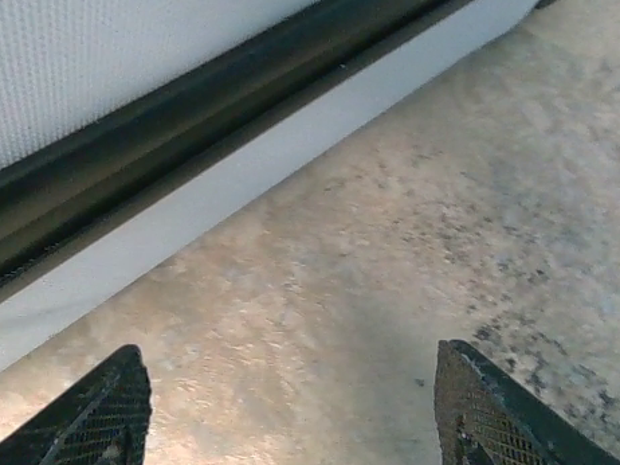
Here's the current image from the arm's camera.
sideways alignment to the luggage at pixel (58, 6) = 0.033m left
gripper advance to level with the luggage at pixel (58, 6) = 0.007m
